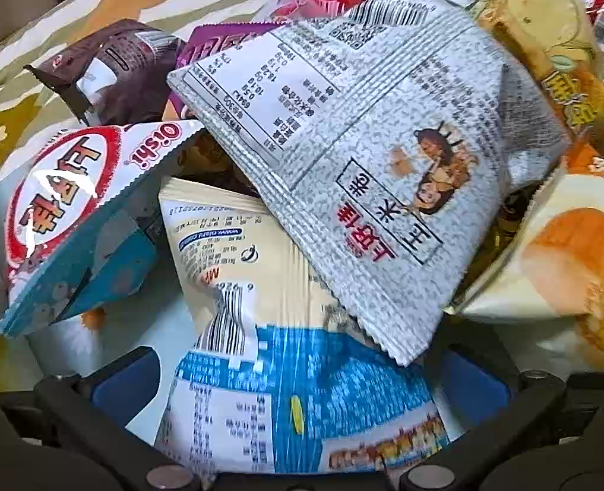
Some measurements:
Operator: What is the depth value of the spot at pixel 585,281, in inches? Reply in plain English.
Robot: From the viewpoint of this photo, the spot at pixel 585,281 is 4.3 in away.
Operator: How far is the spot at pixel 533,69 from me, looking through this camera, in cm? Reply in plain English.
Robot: The spot at pixel 533,69 is at a depth of 15.3 cm.
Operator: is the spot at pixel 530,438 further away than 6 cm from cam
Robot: yes
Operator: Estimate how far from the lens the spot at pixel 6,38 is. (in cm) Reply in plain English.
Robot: Measured from the camera, the spot at pixel 6,38 is 88.7 cm away.
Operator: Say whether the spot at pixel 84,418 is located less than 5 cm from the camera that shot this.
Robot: no
